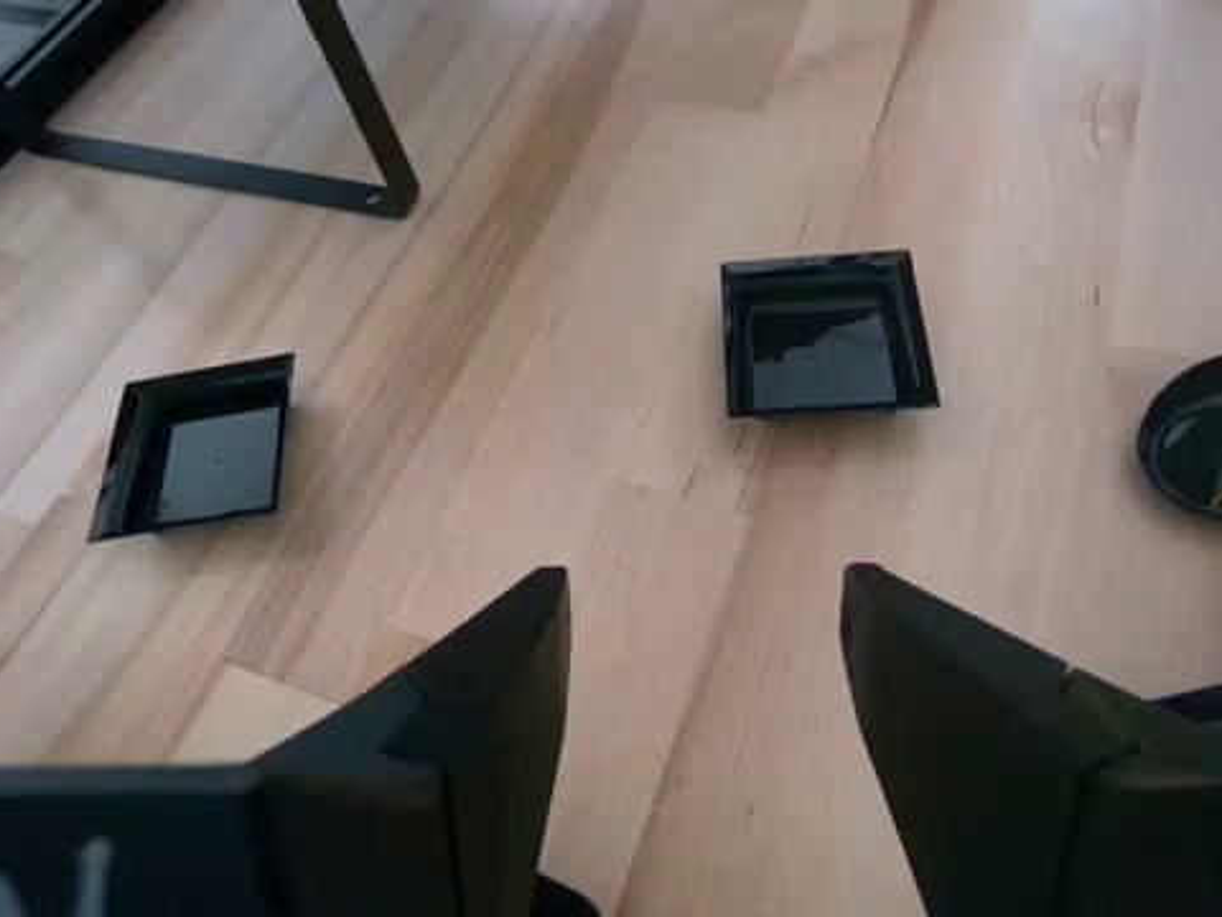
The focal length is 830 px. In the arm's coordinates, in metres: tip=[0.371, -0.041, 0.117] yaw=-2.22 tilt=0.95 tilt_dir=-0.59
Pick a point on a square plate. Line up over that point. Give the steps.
Square plate: at (192, 462)
Spot straight below the gripper: (722, 808)
Gap right in the image ≈ -0.174 m
Gap up in the image ≈ 0.113 m
Image right, in the arm's axes = (cos(yaw), sin(yaw)) = (cos(-2.22), sin(-2.22)) = (-0.605, -0.797)
Image up, in the arm's axes = (-sin(yaw), cos(yaw)) = (0.797, -0.605)
Move = gap right · image right + gap up · image up = -0.174 · (-0.605, -0.797) + 0.113 · (0.797, -0.605) = (0.195, 0.070) m
Target = tip + move = (0.371, -0.041) + (0.195, 0.070) = (0.566, 0.029) m
Length of the move = √(0.195² + 0.070²) = 0.207 m
Already lined up (within 0.02 m)? 0.207 ≥ 0.02, so no
